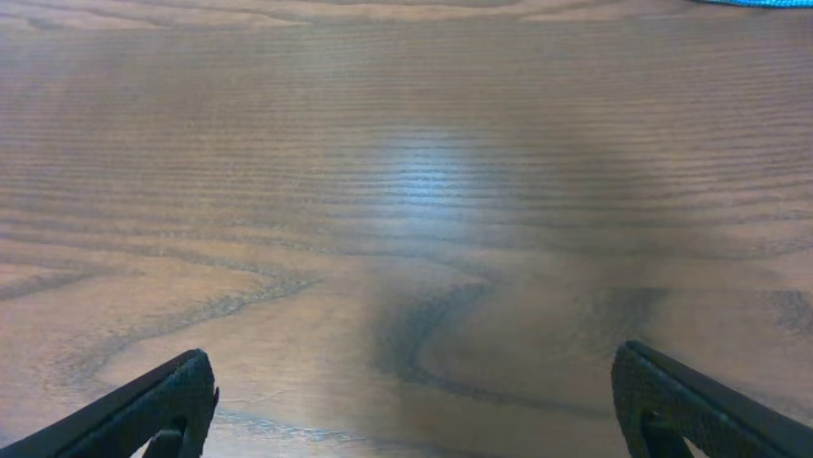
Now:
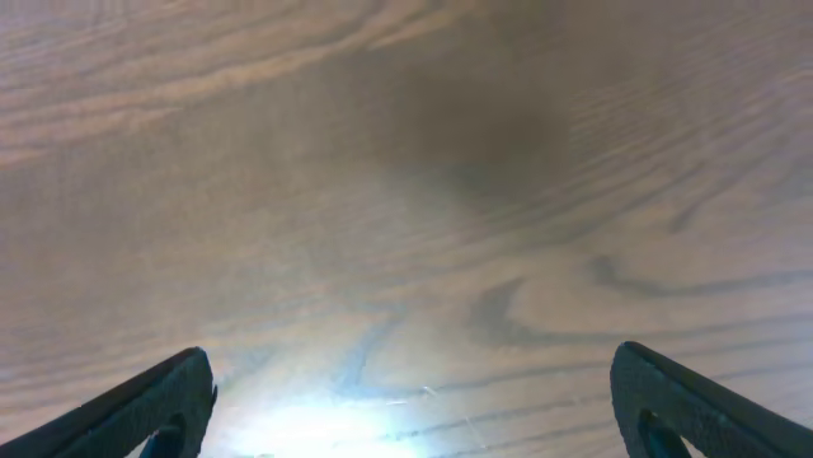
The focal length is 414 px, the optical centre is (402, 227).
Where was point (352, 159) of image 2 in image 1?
[478, 107]
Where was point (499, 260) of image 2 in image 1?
[642, 257]
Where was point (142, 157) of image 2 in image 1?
[252, 53]
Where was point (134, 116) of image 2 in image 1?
[260, 19]
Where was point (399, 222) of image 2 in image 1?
[519, 181]
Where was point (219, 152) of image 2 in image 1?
[333, 67]
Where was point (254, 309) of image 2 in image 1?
[308, 227]
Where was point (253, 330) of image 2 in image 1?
[297, 250]
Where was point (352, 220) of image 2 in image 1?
[461, 165]
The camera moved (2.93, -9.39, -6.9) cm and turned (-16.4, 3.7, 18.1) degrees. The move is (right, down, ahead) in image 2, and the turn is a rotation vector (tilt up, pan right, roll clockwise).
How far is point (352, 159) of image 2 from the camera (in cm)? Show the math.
In image 1: (478, 107)
Lens distortion: small
Without the rotation = (478, 107) rotated by (16.4, -3.7, -18.1) degrees = (393, -51)
Shift in y = -51 - 159 = -210 px
Pixels from centre = -51 - 227 = -278 px
Depth = (focal length * move down - pixels from centre * move ahead) / shift = (414 * (-9.39) - (-278) * (-6.9)) / (-210) = (-3887.46 - 1918.2) / (-210) = -5805.66 / (-210) = 27.6 cm
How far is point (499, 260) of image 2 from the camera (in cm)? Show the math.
In image 1: (642, 257)
Lens distortion: small
Without the rotation = (642, 257) rotated by (16.4, -3.7, -18.1) degrees = (596, 66)
Shift in y = 66 - 260 = -194 px
Pixels from centre = 66 - 227 = -161 px
Depth = (focal length * move down - pixels from centre * move ahead) / shift = (414 * (-9.39) - (-161) * (-6.9)) / (-194) = (-3887.46 - 1110.9) / (-194) = -4998.36 / (-194) = 25.8 cm
